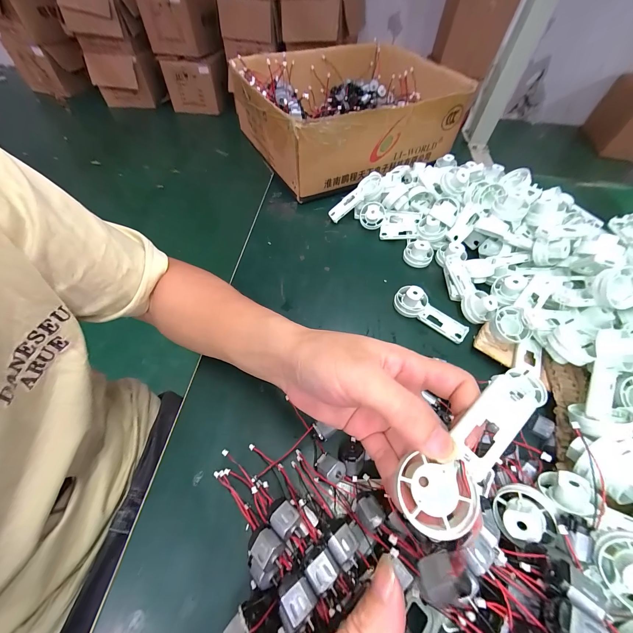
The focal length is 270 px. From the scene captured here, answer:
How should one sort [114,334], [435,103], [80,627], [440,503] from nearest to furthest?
[440,503] < [80,627] < [435,103] < [114,334]

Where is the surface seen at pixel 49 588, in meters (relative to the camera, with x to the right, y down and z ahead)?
(-0.258, 0.263, 0.263)

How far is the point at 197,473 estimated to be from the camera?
0.242 meters

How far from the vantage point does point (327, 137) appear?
0.387 metres

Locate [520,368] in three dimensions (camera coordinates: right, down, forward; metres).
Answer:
(0.217, 0.056, 0.289)

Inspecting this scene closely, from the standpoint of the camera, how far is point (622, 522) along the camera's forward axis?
0.639 feet

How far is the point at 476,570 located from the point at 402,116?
528 mm

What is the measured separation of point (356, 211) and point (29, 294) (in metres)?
0.396

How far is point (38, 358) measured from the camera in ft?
0.728

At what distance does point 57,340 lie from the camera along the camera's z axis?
0.232 meters

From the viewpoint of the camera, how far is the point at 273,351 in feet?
0.642

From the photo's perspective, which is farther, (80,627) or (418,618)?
(80,627)

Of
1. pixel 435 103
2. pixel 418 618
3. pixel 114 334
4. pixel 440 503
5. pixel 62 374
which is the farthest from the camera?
pixel 114 334

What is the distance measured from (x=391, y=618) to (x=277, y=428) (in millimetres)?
172

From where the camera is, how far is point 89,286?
0.234 m

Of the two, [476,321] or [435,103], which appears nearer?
[476,321]

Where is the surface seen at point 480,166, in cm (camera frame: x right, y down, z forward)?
(25.4, -23.2, 42.1)

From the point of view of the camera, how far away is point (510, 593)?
6.35 inches

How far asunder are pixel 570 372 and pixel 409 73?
592mm

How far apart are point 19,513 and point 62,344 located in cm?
14.6

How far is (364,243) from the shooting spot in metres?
0.427

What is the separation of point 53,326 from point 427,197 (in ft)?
1.655

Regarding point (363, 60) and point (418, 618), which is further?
point (363, 60)
